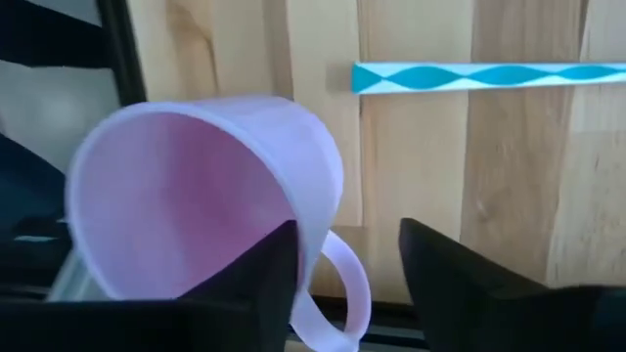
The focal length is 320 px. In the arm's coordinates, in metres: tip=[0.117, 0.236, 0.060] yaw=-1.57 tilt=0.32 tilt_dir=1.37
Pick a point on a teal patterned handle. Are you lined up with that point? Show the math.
Teal patterned handle: pixel (490, 75)
Spot straight below the gripper: (378, 175)
Error right in the image ≈ 0.048 m
Error up in the image ≈ 0.053 m
Image right, in the arm's axes = (cos(yaw), sin(yaw)) = (cos(-1.57), sin(-1.57)) = (0.001, -1.000)
Image up, in the arm's axes = (-sin(yaw), cos(yaw)) = (1.000, 0.001)
Move = error right × image right + error up × image up = 0.048 × (0.001, -1.000) + 0.053 × (1.000, 0.001) = (0.053, -0.048) m
Goal = tip + move = (0.117, 0.236) + (0.053, -0.048) = (0.170, 0.188) m
Distance to move = √(0.053² + (-0.048)²) = 0.072 m
Lined up (within 0.02 m)? 0.072 ≥ 0.02, so no
